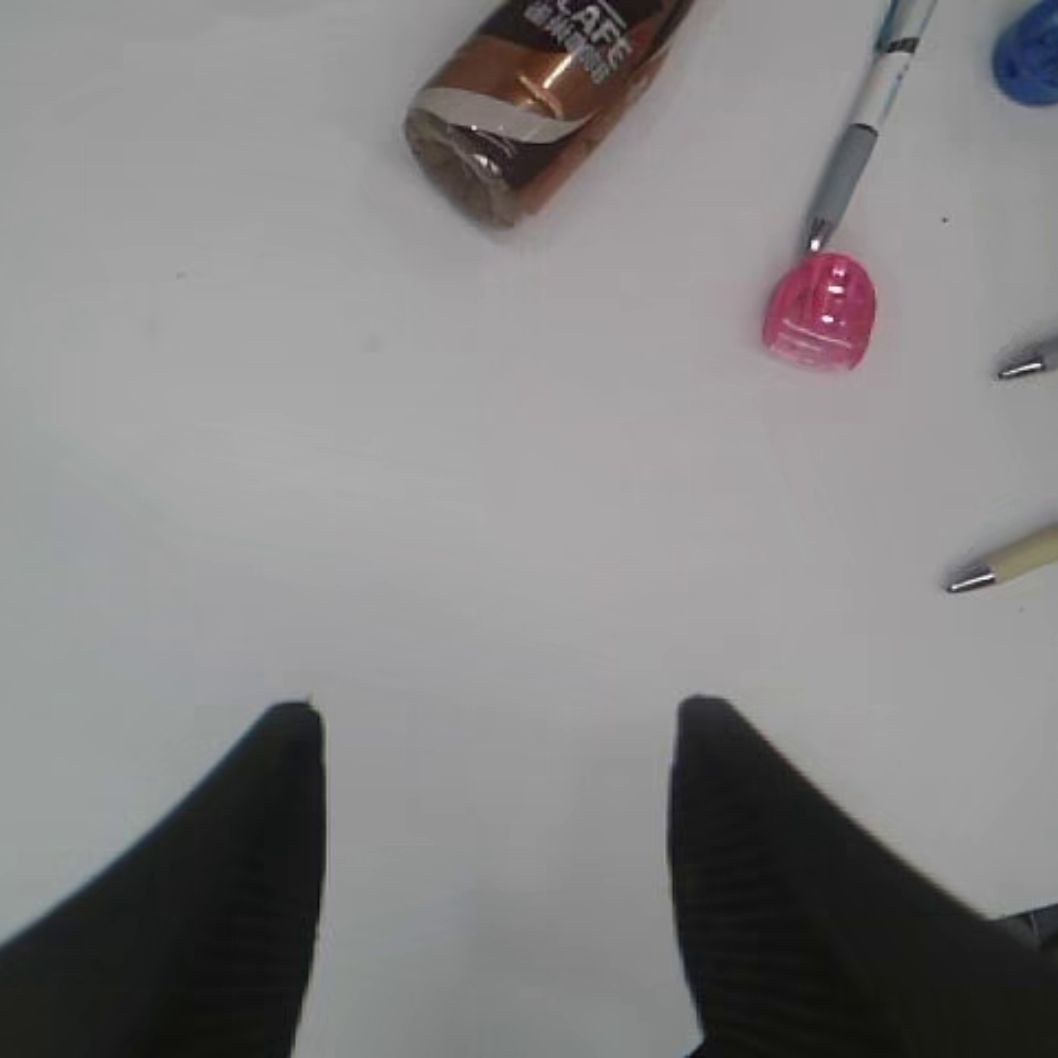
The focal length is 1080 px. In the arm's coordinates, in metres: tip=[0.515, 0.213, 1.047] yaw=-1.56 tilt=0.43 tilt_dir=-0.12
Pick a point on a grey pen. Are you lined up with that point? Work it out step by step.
Grey pen: pixel (836, 199)
Where the gripper would land: (441, 622)
Gap right in the picture ~ 0.148 m
Gap up in the picture ~ 0.160 m
Picture right, in the arm's axes = (cos(yaw), sin(yaw)) = (cos(-1.56), sin(-1.56)) = (0.011, -1.000)
Picture up, in the arm's axes = (-sin(yaw), cos(yaw)) = (1.000, 0.011)
Move = gap right * picture right + gap up * picture up = 0.148 * (0.011, -1.000) + 0.160 * (1.000, 0.011) = (0.162, -0.146) m
New position = tip + move = (0.515, 0.213) + (0.162, -0.146) = (0.677, 0.067) m
Distance to move = sqrt(0.162**2 + (-0.146)**2) = 0.218 m
Lined up (within 0.02 m)? 0.218 >= 0.02, so no
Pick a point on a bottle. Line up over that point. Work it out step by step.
Bottle: pixel (543, 82)
Where the gripper would land: (441, 622)
Gap right in the picture ~ 0.031 m
Gap up in the picture ~ 0.180 m
Picture right, in the arm's axes = (cos(yaw), sin(yaw)) = (cos(-1.56), sin(-1.56)) = (0.011, -1.000)
Picture up, in the arm's axes = (-sin(yaw), cos(yaw)) = (1.000, 0.011)
Move = gap right * picture right + gap up * picture up = 0.031 * (0.011, -1.000) + 0.180 * (1.000, 0.011) = (0.180, -0.029) m
New position = tip + move = (0.515, 0.213) + (0.180, -0.029) = (0.695, 0.184) m
Distance to move = sqrt(0.180**2 + (-0.029)**2) = 0.182 m
Lined up to begin with (within 0.02 m)? 0.182 >= 0.02, so no
